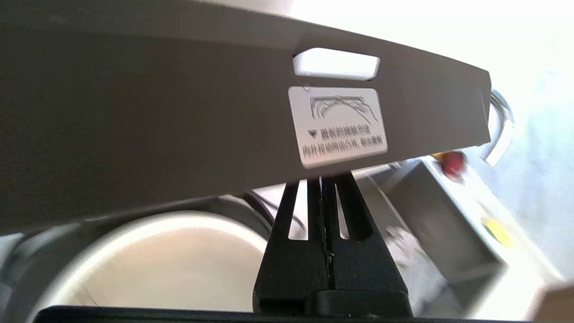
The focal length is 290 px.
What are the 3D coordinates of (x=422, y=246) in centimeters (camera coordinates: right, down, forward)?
(46.2, 27.8, 99.6)

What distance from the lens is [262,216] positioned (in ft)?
1.12

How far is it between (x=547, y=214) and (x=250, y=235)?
93.5 cm

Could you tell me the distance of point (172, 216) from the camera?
287 mm

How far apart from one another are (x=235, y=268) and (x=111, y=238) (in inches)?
4.93

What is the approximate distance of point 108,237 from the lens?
0.881ft

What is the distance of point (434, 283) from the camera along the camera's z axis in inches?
36.16

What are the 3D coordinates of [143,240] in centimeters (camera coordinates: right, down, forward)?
(-14.1, 7.4, 28.2)

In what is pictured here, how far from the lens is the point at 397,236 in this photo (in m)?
1.00

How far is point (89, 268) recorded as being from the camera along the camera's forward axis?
0.26m

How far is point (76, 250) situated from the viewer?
0.861 ft

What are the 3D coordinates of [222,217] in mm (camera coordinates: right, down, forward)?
(-69, 55, 307)

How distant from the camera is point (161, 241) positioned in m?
0.29

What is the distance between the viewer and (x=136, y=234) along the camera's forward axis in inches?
10.92

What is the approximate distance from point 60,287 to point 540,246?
108.7 centimetres
